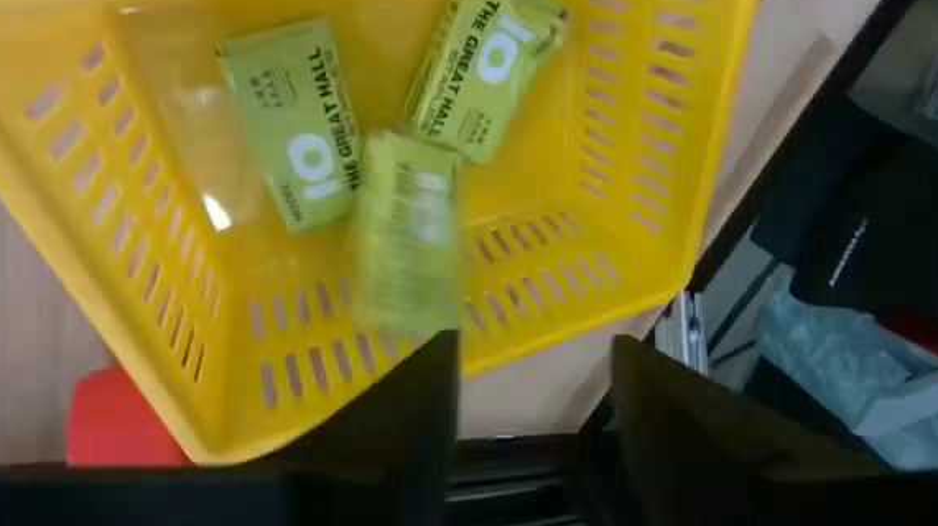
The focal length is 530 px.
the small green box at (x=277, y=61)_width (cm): 3.5
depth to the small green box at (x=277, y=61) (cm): 16.5
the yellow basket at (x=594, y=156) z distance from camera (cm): 24.9
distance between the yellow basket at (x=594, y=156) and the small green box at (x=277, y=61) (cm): 14.3
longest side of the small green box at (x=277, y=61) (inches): 2.7
